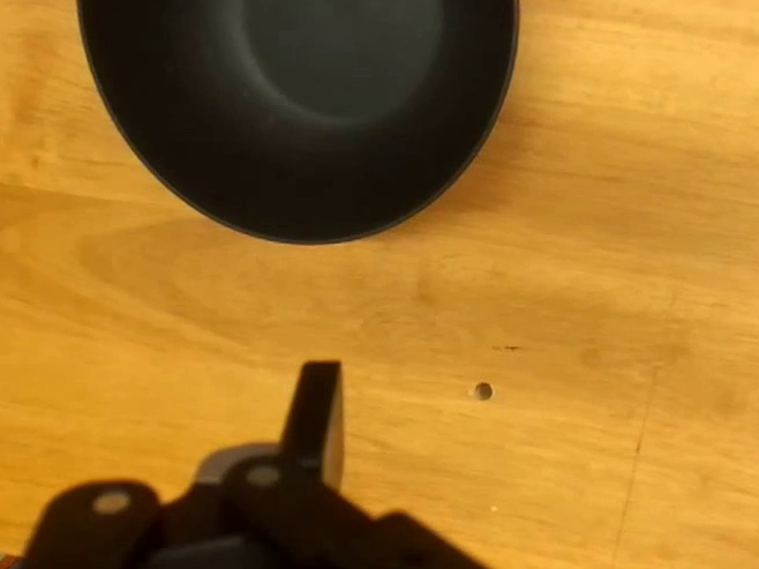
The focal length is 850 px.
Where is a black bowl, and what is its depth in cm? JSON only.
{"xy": [301, 6], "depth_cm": 38.2}
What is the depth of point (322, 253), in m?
0.420
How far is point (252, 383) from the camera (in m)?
0.445
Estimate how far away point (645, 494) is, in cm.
42.8
